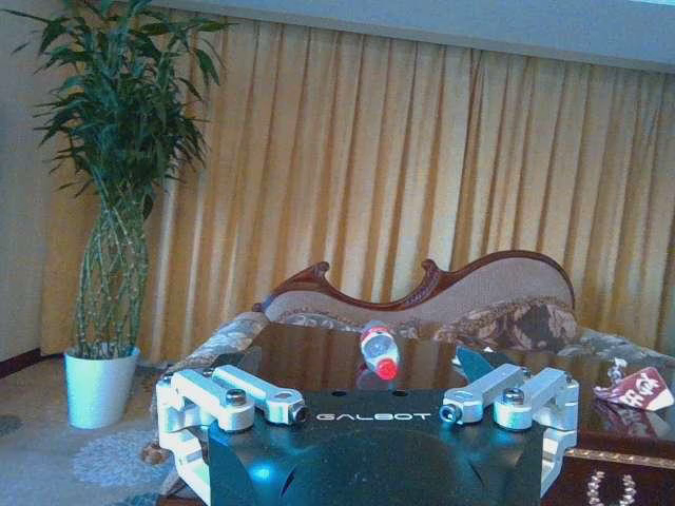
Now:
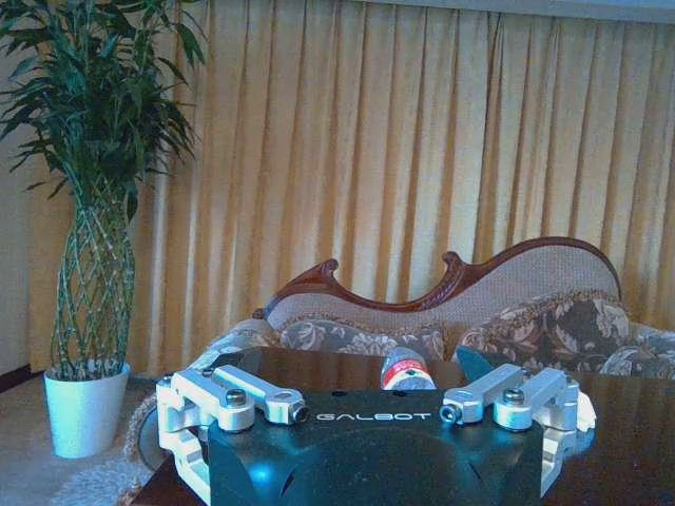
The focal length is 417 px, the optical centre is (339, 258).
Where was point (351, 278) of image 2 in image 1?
[341, 279]
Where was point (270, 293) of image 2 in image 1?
[267, 290]
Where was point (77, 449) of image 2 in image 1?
[91, 420]
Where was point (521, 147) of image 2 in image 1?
[497, 169]
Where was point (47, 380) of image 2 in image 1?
[68, 357]
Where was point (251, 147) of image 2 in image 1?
[255, 157]
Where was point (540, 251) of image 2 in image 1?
[506, 262]
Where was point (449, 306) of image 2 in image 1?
[426, 306]
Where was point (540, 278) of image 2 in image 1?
[505, 286]
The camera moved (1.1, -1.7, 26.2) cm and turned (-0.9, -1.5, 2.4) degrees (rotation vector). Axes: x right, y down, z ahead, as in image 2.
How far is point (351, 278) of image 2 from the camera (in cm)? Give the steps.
Same point in image 1: (341, 279)
Lens distortion: small
Without the rotation = (341, 279) rotated by (0.9, 1.5, -2.4) degrees = (353, 272)
Shift in y = 272 - 278 = -6 px, too small to triangulate
Estimated depth ~ 250.4 cm
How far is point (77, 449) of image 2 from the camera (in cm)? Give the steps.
Same point in image 1: (91, 420)
Lens distortion: small
Without the rotation = (91, 420) rotated by (0.9, 1.5, -2.4) degrees = (114, 420)
Shift in x = 114 - 77 = 37 px
Pixels from centre = 114 - 339 = -225 px
Depth = (focal length * move right - pixels from centre * move ahead) / shift = (417 * 1.1 - (-225) * 26.2) / 37 = (458.7 - (-5895)) / 37 = 6353.7 / 37 = 171.7 cm
